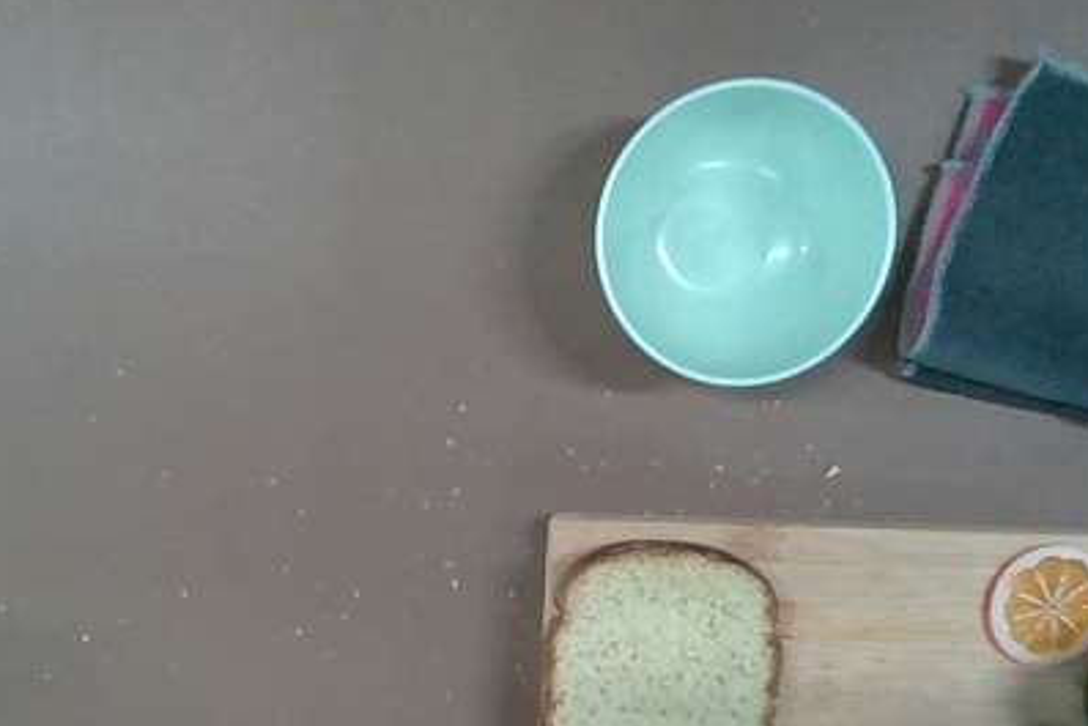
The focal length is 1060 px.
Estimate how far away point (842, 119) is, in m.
0.412
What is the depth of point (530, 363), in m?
0.488
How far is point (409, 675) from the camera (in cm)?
52.1
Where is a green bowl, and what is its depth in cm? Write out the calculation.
Pixel: (744, 220)
Edges: (745, 80), (745, 384)
Span in pixels = 384 − 80 = 304 px
Real span ≈ 12.1 cm
Distance from the camera = focal length × real span / span in pixels = 1060 × 12.1 / 304 = 42.2 cm
